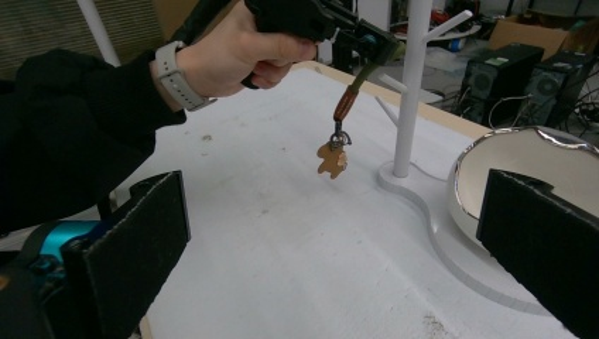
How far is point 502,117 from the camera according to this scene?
1.648 m

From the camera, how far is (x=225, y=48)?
0.270 m

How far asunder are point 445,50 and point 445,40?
0.084 metres

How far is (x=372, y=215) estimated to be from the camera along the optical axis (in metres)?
0.377

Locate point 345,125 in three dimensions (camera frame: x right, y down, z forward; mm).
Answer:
(84, -80, 557)

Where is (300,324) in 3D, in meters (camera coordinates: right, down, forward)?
(0.001, 0.142, 0.280)

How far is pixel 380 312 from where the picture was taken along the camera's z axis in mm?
282

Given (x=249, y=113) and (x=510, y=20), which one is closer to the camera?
(x=249, y=113)

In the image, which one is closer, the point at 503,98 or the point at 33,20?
the point at 503,98

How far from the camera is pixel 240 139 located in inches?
21.73

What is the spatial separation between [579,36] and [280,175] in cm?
255.4

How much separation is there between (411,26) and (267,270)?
29.0cm

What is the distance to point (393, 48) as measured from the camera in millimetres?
266

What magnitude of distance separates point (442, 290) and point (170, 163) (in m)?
0.434

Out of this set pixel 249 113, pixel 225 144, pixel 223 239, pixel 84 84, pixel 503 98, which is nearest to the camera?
pixel 84 84

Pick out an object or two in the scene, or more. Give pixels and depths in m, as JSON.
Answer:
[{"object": "white branched stand", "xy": [410, 85], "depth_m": 0.333}]

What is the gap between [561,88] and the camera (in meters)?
1.408

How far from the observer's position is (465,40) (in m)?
2.787
